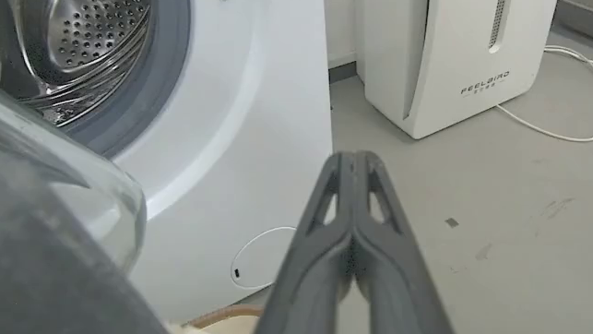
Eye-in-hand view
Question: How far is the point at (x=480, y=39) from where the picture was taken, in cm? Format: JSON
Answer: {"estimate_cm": 83.7}

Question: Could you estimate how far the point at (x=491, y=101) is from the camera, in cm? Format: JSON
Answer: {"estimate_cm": 98.8}

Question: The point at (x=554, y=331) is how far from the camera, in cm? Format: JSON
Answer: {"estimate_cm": 60.5}

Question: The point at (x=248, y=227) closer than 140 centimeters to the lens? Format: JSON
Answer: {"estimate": true}

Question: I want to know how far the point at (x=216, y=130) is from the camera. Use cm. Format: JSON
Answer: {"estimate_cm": 52.2}

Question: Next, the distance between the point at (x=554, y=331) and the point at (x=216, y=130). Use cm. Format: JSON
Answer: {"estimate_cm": 54.2}

